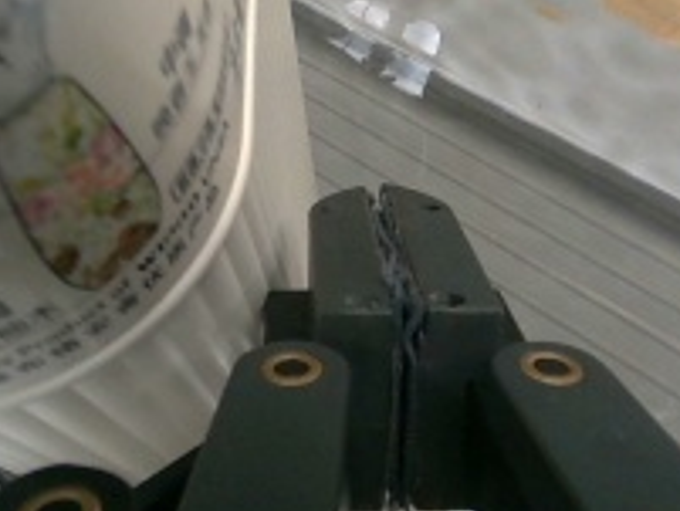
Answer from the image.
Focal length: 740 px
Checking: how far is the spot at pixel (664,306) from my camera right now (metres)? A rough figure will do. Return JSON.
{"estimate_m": 0.19}
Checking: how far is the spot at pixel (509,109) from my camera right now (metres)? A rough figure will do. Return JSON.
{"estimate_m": 0.21}
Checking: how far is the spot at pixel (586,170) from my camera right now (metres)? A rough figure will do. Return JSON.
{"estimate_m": 0.20}
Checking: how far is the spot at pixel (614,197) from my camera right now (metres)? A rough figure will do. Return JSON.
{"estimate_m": 0.20}
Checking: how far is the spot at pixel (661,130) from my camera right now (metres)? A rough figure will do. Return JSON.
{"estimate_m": 0.19}
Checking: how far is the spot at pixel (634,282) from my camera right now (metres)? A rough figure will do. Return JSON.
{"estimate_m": 0.19}
